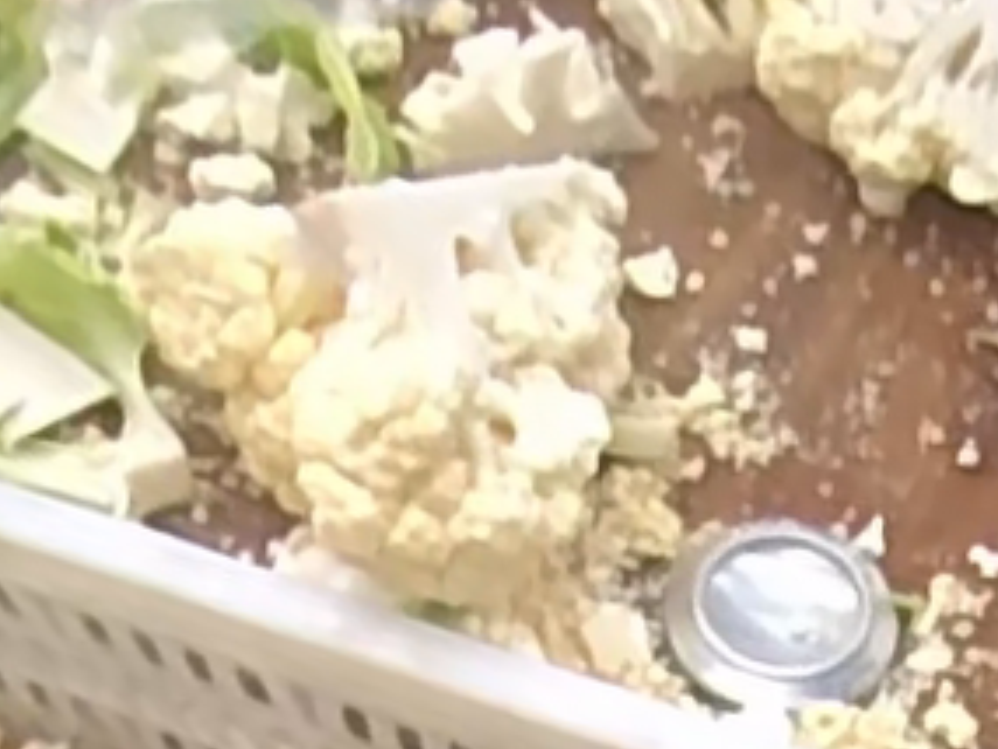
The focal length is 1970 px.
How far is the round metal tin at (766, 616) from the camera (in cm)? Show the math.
Edges: (660, 621), (900, 621)
Physical size ≈ 6.6 cm
Size in the image = 900 − 660 = 240 px
Depth = focal length × physical size / size in the image = 1970 × 6.6 / 240 = 54.2 cm
